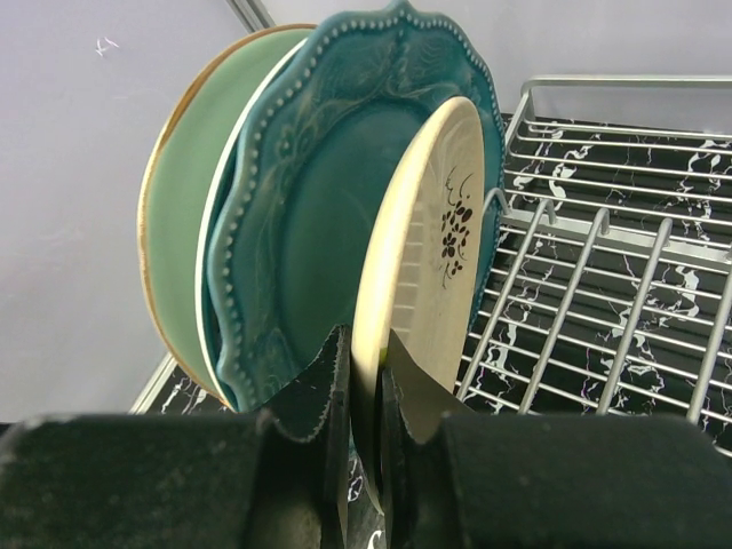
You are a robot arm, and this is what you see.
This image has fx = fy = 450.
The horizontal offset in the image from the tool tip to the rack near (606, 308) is 22.9 centimeters right.
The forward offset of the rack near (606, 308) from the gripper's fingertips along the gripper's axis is 17.2 centimeters.
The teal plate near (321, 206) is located 5.5 centimeters from the end effector's fingertips.
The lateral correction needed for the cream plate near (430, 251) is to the right.
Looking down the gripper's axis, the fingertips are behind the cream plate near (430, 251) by 5.6 centimeters.
